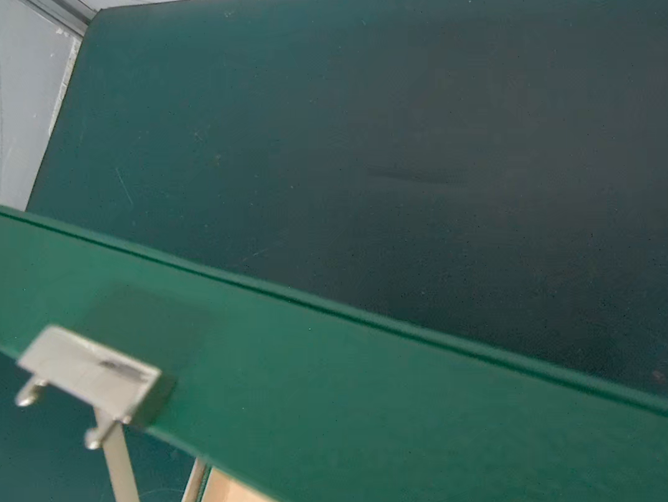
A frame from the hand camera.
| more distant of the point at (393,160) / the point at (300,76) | point at (300,76) |
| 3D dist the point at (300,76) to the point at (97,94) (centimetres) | 27 |
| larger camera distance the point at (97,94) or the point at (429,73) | point at (97,94) |
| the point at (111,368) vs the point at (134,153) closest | point at (111,368) |
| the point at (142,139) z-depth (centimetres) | 46 |
